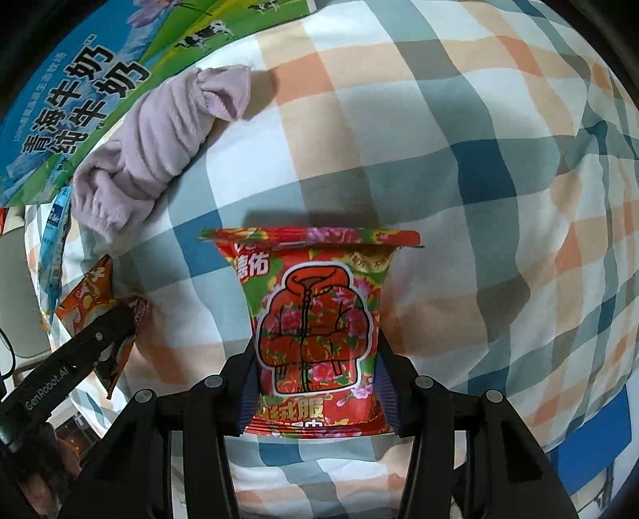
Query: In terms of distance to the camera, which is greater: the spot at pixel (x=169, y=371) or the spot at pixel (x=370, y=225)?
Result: the spot at pixel (x=169, y=371)
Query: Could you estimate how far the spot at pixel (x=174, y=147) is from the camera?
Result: ~10.5 cm
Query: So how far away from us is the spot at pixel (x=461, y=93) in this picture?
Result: ~9.2 cm
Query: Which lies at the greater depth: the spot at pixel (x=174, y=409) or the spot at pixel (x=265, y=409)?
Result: the spot at pixel (x=265, y=409)
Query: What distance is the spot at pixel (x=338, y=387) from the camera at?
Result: ~9.2 cm
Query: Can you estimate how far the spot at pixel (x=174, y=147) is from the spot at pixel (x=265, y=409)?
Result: ~13.8 cm
